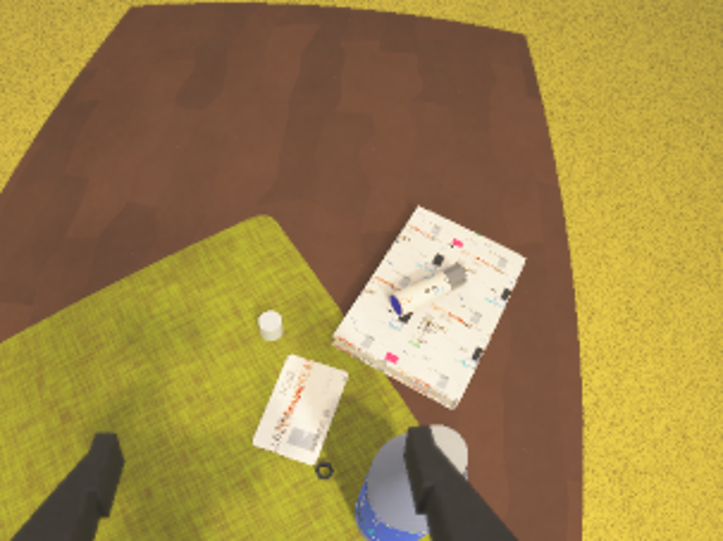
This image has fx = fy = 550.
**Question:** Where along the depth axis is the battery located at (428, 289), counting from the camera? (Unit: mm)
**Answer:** 464mm.

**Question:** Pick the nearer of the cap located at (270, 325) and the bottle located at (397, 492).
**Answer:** The bottle.

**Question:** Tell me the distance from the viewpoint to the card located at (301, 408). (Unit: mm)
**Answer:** 429mm.

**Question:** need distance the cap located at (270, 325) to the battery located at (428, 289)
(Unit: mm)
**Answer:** 137mm.

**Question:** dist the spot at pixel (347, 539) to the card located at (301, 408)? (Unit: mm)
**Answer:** 113mm.

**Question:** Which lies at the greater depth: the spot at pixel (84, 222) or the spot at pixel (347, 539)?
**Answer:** The spot at pixel (84, 222).

